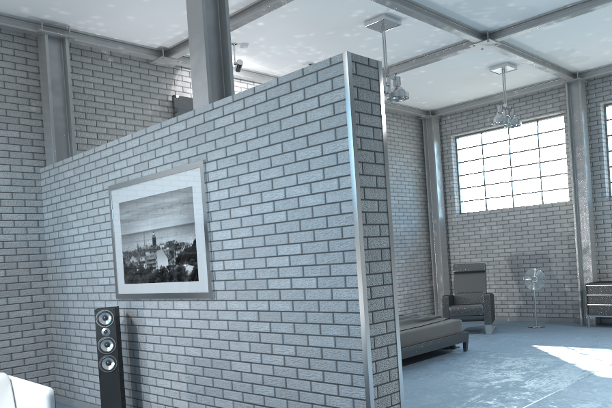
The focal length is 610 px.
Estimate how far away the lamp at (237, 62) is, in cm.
736.9
